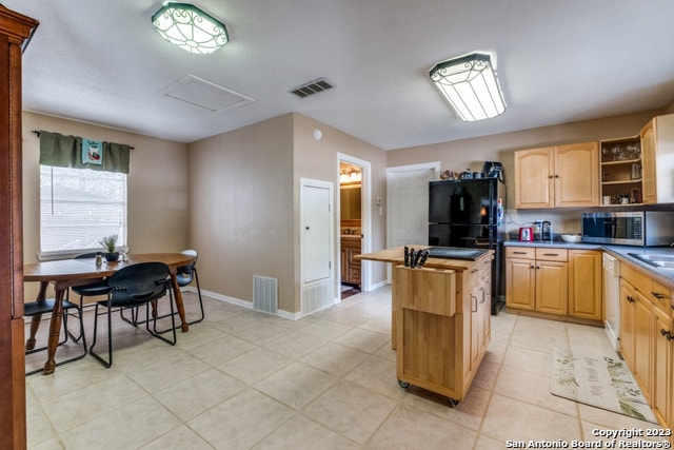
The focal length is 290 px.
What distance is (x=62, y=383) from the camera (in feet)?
7.40

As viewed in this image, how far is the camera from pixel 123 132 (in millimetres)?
4391

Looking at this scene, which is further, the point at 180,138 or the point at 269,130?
the point at 180,138

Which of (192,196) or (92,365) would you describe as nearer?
(92,365)

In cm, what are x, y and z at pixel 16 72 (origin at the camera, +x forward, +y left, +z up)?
(88, 96, 46)

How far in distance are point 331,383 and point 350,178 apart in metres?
4.47

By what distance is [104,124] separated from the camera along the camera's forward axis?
4141 mm

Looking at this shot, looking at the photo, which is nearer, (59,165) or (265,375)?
(265,375)

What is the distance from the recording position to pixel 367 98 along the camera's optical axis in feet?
10.5

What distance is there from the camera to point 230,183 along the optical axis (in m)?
4.43

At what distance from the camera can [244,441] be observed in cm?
166

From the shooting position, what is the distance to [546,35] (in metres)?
2.10

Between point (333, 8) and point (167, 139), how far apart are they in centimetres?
414

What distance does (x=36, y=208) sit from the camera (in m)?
3.67

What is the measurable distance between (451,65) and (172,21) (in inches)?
82.3

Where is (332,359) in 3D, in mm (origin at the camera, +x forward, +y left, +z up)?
(2588, 42, -1188)

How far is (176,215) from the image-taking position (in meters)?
5.03

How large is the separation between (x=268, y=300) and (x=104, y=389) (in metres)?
1.91

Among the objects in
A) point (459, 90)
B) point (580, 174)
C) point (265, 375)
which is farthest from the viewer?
point (580, 174)

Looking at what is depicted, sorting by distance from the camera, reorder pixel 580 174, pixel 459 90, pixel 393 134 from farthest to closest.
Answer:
pixel 393 134 > pixel 580 174 > pixel 459 90

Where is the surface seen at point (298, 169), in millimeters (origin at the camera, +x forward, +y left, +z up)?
(3678, 481, 699)

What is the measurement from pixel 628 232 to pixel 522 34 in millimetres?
2574

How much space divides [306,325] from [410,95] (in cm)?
281
